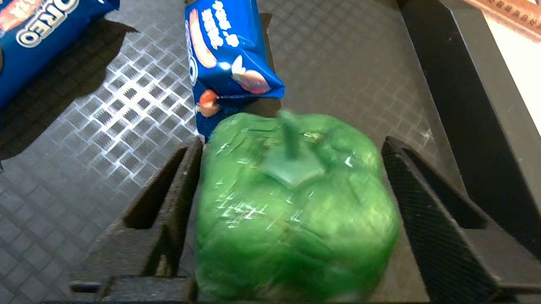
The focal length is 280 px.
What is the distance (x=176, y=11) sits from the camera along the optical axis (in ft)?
0.638

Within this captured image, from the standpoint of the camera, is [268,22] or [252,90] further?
[268,22]

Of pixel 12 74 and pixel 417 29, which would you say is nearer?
pixel 12 74

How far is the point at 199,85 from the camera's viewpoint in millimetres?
149

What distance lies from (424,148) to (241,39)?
0.446ft

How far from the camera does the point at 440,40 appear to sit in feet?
0.648

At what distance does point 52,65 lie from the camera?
0.173m

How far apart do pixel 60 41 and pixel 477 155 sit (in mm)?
260

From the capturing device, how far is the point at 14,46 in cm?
14.6

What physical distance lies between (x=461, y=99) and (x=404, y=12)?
0.084m

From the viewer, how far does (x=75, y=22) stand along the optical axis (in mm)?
161

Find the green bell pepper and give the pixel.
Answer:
(295, 204)

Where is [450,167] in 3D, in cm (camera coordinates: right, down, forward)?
(12.0, 1.1, 18.7)

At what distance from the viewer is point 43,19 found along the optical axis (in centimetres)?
15.0

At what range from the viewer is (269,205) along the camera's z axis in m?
0.085

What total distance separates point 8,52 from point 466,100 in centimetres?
26.5

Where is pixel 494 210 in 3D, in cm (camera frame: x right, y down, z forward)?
(13.7, 3.6, 17.2)
